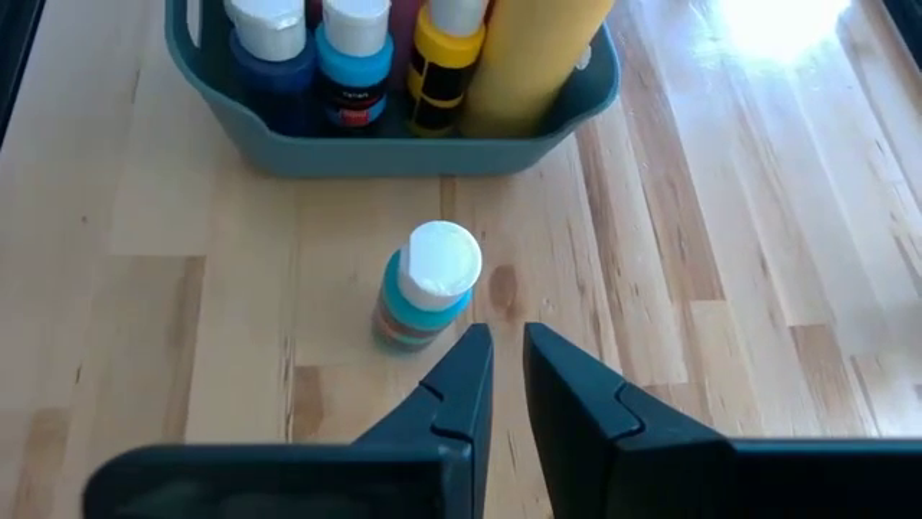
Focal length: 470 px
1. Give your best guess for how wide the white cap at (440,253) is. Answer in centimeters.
3.1 cm
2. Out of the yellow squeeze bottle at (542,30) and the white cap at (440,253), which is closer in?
the white cap
